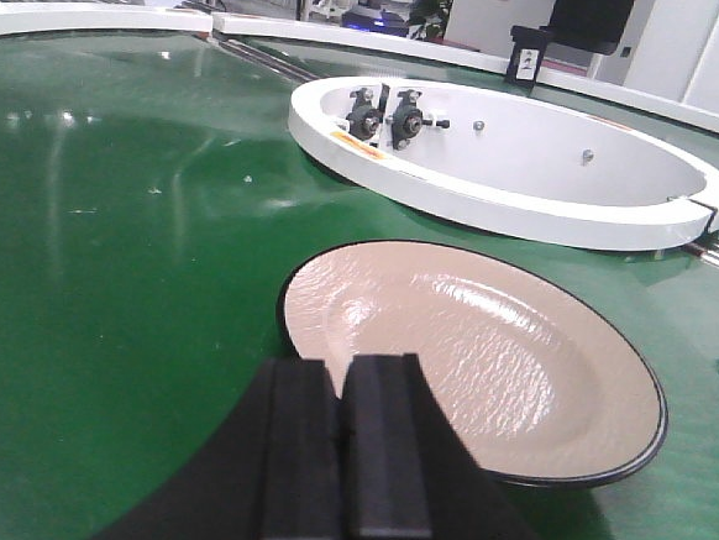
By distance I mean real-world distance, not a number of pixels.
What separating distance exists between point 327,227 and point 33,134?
328mm

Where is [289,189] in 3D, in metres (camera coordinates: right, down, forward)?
(-0.073, -0.083, 0.627)

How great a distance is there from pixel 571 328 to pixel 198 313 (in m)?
0.246

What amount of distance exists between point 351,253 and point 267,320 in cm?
7.4

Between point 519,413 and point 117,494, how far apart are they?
21.2cm

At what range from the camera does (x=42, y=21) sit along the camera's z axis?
1017 millimetres

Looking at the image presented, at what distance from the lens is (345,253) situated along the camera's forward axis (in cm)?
41.9

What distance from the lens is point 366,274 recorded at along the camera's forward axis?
0.421m

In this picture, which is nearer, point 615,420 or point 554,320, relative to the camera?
point 615,420

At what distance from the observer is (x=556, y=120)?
1.121 m

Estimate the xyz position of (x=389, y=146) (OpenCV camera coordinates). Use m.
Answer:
(0.054, -0.223, 1.098)

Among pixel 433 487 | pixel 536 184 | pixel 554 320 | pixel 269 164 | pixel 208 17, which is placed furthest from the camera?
pixel 208 17

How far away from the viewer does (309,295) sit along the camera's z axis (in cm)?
37.2

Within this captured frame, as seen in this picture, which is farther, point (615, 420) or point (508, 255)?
point (508, 255)

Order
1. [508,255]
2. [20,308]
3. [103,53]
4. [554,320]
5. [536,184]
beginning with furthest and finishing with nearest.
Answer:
[536,184] → [103,53] → [508,255] → [554,320] → [20,308]

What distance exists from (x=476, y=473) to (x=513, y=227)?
1.788 ft

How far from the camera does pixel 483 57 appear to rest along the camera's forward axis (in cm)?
161.8

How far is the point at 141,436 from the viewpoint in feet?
0.980

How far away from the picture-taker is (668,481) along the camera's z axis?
1.157 ft

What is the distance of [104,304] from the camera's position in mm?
387

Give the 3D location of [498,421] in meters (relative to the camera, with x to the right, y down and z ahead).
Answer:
(0.075, 0.083, 0.339)

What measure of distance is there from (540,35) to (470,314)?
126.7 cm
